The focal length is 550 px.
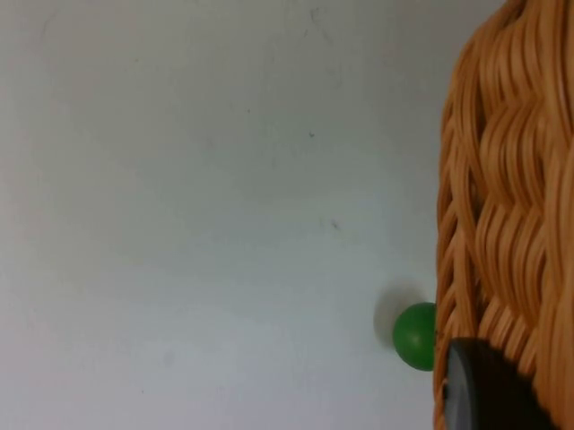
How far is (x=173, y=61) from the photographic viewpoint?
0.999 feet

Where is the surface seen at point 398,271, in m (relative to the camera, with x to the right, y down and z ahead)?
(0.074, 0.032, 0.378)

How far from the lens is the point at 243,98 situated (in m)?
0.323

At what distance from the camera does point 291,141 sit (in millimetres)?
337

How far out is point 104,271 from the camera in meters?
0.298

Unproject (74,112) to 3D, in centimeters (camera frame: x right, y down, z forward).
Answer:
(-11.1, -5.8, 28.6)

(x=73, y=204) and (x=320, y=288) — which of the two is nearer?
(x=73, y=204)

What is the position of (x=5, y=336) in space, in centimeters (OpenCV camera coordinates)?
(-14.4, 5.6, 28.1)

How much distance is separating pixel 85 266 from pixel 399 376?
22.3cm

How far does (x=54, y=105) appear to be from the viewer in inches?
11.10

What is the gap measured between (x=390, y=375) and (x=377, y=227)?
0.344 feet

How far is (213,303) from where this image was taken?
1.068 ft

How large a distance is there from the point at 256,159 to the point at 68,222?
0.360 feet

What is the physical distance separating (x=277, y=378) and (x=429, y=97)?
21.2 cm

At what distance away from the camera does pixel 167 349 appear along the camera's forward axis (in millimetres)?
316

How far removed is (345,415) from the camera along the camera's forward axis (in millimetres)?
370

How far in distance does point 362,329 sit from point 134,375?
0.150m

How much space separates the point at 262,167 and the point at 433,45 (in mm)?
149

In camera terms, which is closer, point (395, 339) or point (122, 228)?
point (122, 228)

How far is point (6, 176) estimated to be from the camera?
27.6 centimetres
